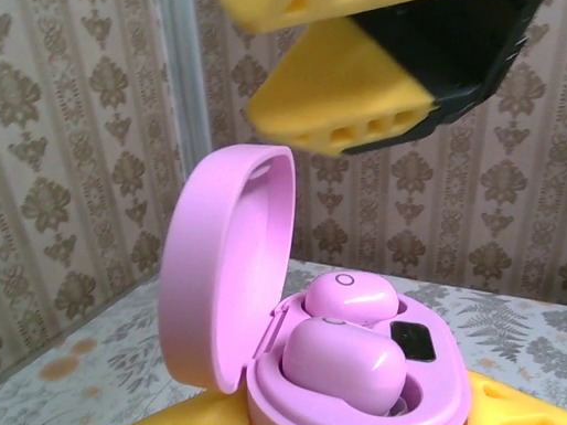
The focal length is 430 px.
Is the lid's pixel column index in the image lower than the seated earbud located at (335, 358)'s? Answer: yes
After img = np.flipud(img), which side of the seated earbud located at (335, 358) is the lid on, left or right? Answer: left
